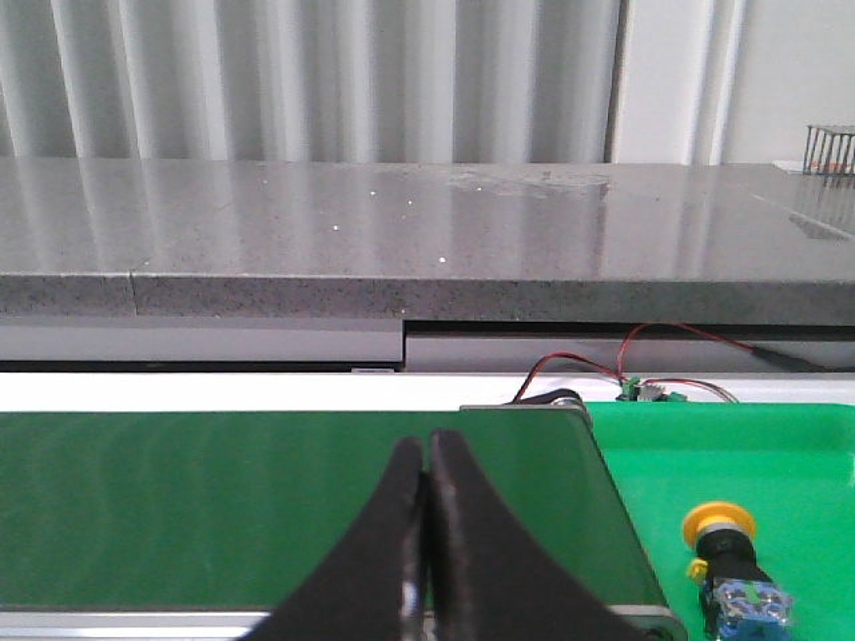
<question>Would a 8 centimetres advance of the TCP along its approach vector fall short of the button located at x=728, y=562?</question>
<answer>yes</answer>
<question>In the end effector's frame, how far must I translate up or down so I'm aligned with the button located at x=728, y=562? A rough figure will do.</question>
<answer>17 centimetres down</answer>
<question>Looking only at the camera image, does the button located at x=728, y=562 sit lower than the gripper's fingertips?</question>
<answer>yes</answer>
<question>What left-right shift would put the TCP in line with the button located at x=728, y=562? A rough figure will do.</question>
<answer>15 centimetres right</answer>
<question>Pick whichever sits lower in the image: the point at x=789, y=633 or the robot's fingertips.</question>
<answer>the point at x=789, y=633</answer>
